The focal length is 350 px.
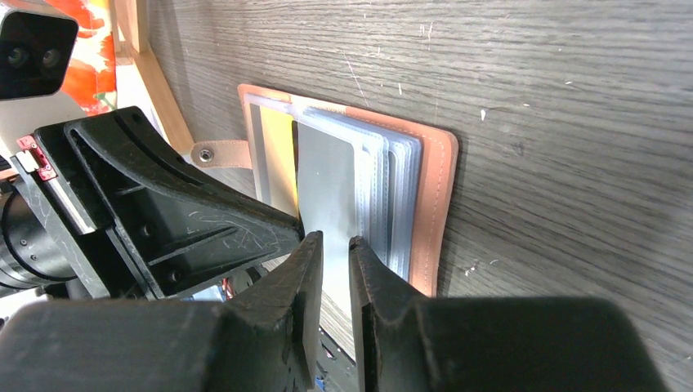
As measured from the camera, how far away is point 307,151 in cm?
17.6

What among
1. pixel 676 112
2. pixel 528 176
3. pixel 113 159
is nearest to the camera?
pixel 676 112

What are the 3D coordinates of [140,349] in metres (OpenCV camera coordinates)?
(-0.018, 0.013, 0.031)

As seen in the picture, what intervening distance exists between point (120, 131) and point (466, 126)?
0.163 meters

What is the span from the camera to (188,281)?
194mm

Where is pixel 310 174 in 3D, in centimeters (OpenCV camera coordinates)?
(-1.6, -1.3, 18.0)

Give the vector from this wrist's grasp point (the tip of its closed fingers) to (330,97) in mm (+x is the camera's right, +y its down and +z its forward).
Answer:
(-2, -66, 16)

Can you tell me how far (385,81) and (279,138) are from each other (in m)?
0.081

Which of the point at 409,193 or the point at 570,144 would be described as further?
the point at 409,193

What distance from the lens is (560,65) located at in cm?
8.8

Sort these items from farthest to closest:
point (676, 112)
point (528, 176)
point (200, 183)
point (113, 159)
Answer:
point (200, 183), point (113, 159), point (528, 176), point (676, 112)

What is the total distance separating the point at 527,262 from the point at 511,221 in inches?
0.54

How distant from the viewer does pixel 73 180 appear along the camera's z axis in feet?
0.517

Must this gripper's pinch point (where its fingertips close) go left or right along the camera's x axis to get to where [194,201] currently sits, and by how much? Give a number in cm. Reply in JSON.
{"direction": "left", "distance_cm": 7.2}

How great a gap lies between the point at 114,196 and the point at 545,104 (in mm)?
182

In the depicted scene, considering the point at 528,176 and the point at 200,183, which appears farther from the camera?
the point at 200,183

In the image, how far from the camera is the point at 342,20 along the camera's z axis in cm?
14.4

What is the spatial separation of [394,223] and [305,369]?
0.230 ft

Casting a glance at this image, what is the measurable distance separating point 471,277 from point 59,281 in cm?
21.5

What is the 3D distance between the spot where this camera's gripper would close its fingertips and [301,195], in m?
0.054

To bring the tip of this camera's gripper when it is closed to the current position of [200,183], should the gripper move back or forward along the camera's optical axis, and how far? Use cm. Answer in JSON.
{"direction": "forward", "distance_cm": 4.4}

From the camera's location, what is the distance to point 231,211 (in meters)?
0.186

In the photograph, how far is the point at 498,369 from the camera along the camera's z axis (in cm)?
3.0

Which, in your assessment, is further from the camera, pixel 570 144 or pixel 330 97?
pixel 330 97

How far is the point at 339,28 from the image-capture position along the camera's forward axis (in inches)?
5.77

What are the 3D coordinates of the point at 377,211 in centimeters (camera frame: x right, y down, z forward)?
(1.4, 0.5, 14.3)

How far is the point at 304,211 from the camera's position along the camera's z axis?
7.73 inches
